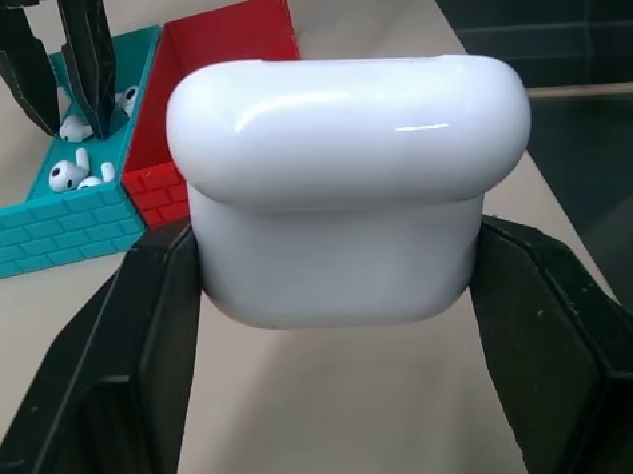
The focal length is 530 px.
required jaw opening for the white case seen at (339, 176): 46 millimeters
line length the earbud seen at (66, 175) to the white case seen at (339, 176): 203 millimeters
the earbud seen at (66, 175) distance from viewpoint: 243 millimeters
